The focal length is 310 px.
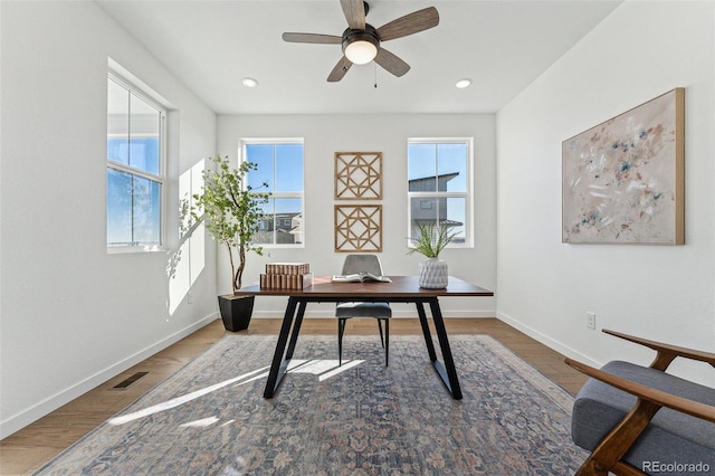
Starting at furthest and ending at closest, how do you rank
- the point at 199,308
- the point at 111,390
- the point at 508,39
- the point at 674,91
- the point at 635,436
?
the point at 199,308 > the point at 508,39 > the point at 111,390 > the point at 674,91 > the point at 635,436

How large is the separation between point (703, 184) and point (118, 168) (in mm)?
3799

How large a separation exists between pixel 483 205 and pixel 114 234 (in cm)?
389

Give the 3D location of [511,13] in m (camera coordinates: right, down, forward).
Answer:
(1.09, -1.59, 2.20)

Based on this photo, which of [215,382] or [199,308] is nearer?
[215,382]

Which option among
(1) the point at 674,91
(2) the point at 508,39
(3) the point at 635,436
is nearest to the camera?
(3) the point at 635,436

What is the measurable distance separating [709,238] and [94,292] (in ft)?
12.0

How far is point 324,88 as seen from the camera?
329 cm

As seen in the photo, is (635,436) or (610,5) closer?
(635,436)

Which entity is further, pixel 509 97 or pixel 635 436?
pixel 509 97

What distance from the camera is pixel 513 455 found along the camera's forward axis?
1420mm

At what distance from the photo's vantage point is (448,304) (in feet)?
13.1

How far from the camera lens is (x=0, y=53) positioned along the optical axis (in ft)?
5.08

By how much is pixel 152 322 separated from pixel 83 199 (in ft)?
3.97

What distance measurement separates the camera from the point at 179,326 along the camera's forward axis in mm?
3119

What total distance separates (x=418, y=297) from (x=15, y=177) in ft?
7.38

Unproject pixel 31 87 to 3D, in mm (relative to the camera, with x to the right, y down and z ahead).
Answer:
(-1777, -820, 1695)

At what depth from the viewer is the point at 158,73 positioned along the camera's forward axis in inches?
110

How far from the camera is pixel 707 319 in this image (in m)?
1.61

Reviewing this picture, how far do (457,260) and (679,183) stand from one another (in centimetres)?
242

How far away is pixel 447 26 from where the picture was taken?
2.33m

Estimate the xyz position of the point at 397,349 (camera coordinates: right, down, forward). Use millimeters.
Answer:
(357, 1000, 2795)

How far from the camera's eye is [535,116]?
3137 millimetres
